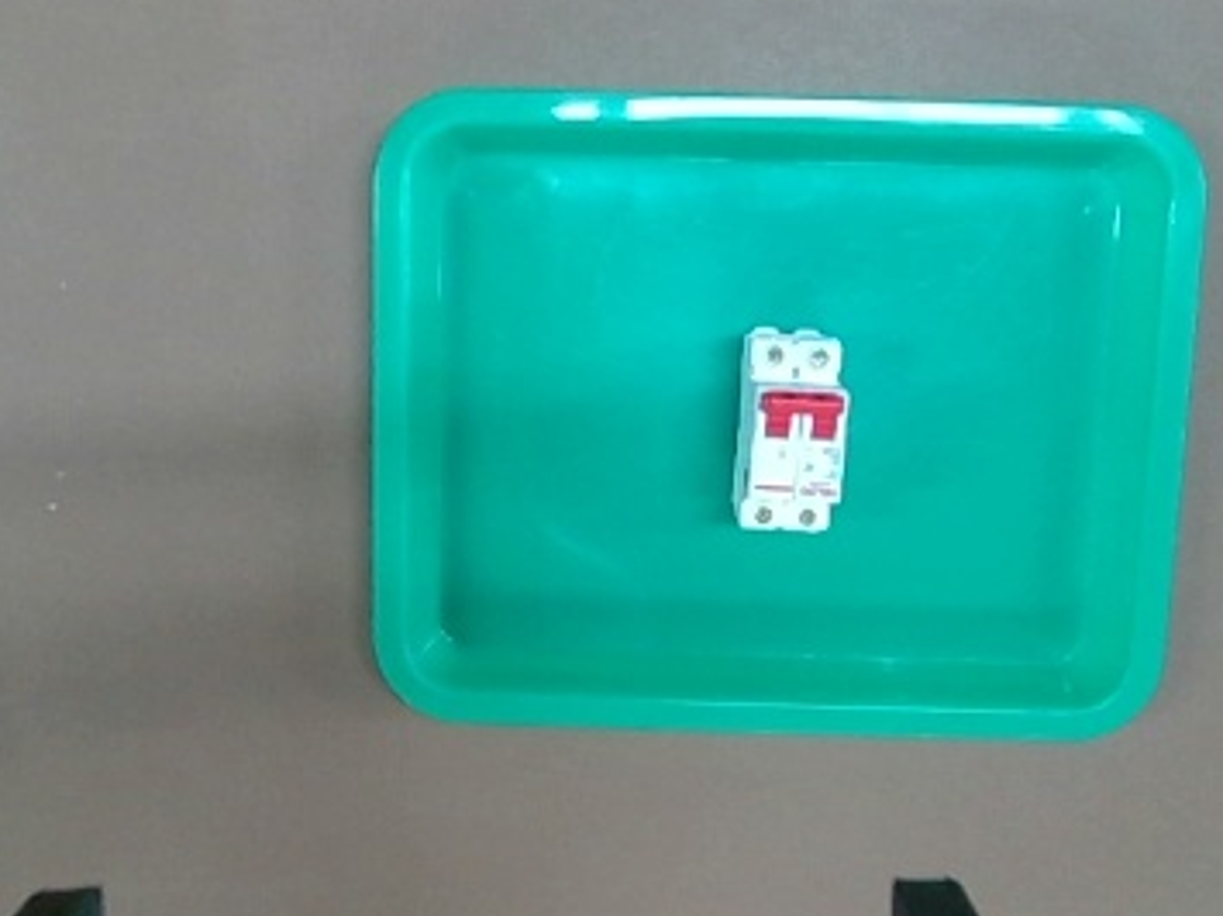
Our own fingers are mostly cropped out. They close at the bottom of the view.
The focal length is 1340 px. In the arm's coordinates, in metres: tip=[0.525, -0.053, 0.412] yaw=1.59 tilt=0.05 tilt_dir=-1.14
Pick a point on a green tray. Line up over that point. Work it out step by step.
Green tray: pixel (583, 253)
Going straight down, the gripper lands at: (596, 429)
Error right in the image ≈ -0.005 m
Error up in the image ≈ 0.076 m
Image right, in the arm's axes = (cos(yaw), sin(yaw)) = (cos(1.59), sin(1.59)) = (-0.019, 1.000)
Image up, in the arm's axes = (-sin(yaw), cos(yaw)) = (-1.000, -0.019)
Move = error right * image right + error up * image up = -0.005 * (-0.019, 1.000) + 0.076 * (-1.000, -0.019) = (-0.076, -0.006) m
Goal = tip + move = (0.525, -0.053) + (-0.076, -0.006) = (0.449, -0.059) m
Length of the move = sqrt((-0.076)^2 + (-0.006)^2) = 0.076 m
Lined up before the move (within 0.02 m)? 0.076 >= 0.02, so no
